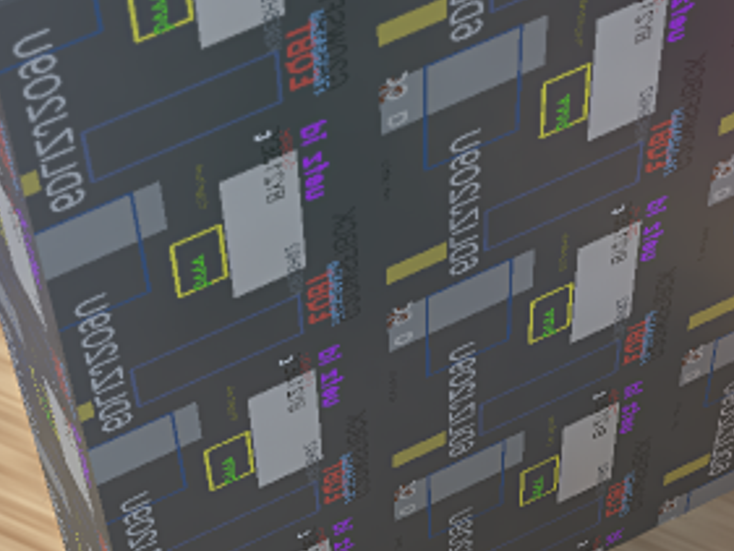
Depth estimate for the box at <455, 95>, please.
43.1 centimeters

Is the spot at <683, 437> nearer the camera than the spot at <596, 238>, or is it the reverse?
the spot at <596, 238>

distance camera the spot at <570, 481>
57.9 centimeters

